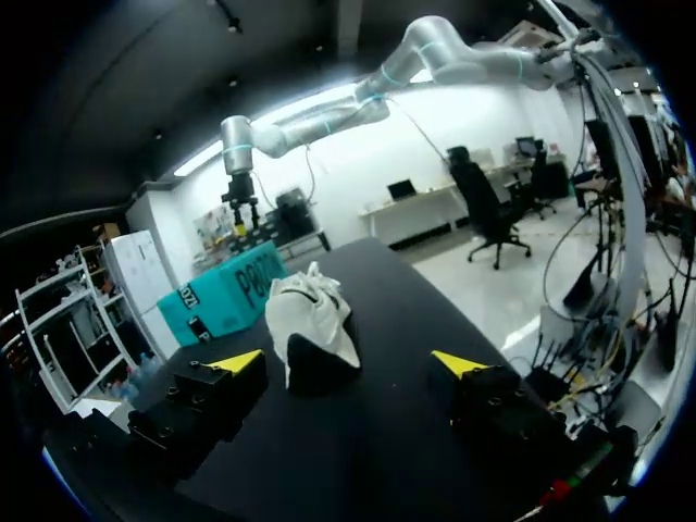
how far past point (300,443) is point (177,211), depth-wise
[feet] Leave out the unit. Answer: 9.7
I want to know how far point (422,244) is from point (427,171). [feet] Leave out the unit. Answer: 3.6
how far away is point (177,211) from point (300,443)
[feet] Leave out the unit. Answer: 14.2
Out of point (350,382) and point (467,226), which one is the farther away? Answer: point (467,226)
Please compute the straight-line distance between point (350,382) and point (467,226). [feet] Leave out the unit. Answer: 11.9
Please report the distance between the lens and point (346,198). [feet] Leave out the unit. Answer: 10.4
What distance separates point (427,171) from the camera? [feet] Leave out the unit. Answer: 10.1
